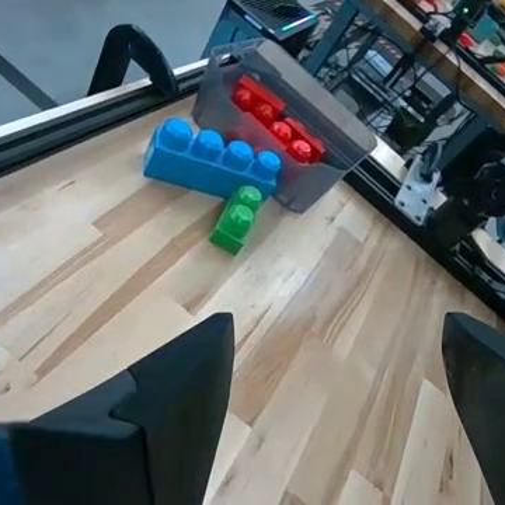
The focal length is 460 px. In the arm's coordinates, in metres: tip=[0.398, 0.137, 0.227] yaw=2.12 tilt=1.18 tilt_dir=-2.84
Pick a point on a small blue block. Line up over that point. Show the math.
Small blue block: pixel (191, 162)
Where the gripper would land: below the picture
Error right in the picture ≈ -0.021 m
Error up in the picture ≈ 0.300 m
Picture right, in the arm's axes = (cos(yaw), sin(yaw)) = (cos(2.12), sin(2.12)) = (-0.522, 0.853)
Picture up, in the arm's axes = (-sin(yaw), cos(yaw)) = (-0.853, -0.522)
Move = error right × picture right + error up × picture up = -0.021 × (-0.522, 0.853) + 0.300 × (-0.853, -0.522) = (-0.245, -0.175) m
Target = tip + move = (0.398, 0.137) + (-0.245, -0.175) = (0.153, -0.038) m
Distance to move = √((-0.245)² + (-0.175)²) = 0.301 m
Lined up before the move (within 0.02 m)? 0.301 ≥ 0.02, so no
